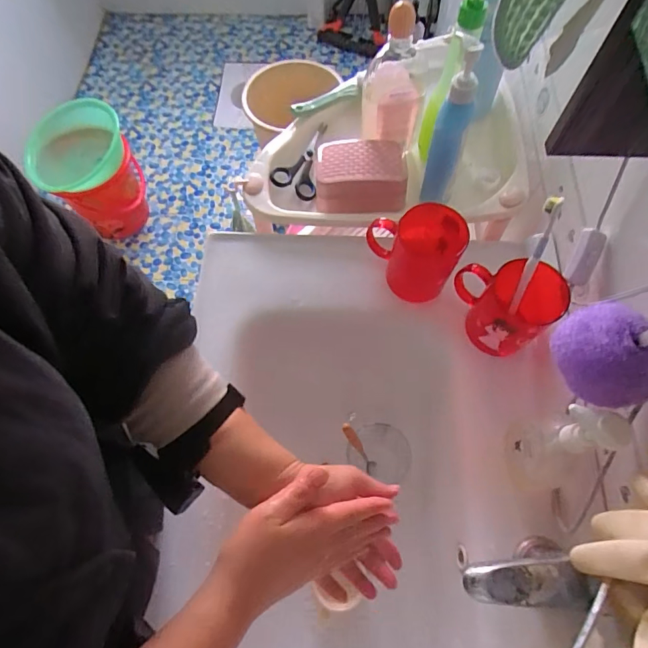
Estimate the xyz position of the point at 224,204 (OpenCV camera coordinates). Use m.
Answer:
(-0.401, -0.478, 1.726)

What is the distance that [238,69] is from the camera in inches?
78.58

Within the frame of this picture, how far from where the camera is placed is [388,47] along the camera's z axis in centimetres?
57.5

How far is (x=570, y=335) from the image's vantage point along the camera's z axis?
14.06 inches

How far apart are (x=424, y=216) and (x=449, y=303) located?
120mm

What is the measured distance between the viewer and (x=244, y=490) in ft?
1.19

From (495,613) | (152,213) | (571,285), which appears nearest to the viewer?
(571,285)

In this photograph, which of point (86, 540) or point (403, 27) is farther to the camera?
point (403, 27)

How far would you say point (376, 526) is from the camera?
0.39 metres

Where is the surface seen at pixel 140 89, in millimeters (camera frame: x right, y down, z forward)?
(-832, -1061, 1969)

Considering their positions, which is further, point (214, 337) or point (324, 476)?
point (214, 337)

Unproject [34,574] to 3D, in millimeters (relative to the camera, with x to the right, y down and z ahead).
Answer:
(-116, 101, 164)

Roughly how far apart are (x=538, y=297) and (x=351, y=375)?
0.26 m

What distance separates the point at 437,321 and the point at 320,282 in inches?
6.53

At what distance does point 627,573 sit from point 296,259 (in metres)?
0.47

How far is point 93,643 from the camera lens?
19.7 centimetres

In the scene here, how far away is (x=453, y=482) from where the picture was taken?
59.9 cm

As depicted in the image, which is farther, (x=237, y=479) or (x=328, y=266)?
(x=328, y=266)

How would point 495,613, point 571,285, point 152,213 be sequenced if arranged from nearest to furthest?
1. point 571,285
2. point 495,613
3. point 152,213

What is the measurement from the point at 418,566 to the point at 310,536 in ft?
1.08

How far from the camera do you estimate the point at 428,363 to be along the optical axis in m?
0.59

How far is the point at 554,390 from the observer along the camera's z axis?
542 mm

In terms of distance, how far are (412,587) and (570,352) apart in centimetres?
41.4
